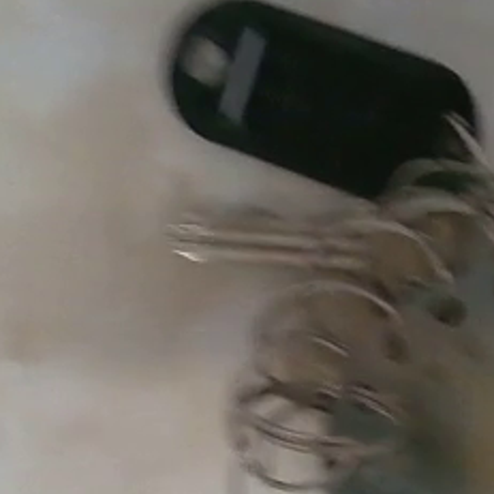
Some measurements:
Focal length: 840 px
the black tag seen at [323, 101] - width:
2.2 centimeters
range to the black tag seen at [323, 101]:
12.6 centimeters
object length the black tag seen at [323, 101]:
4.7 centimeters
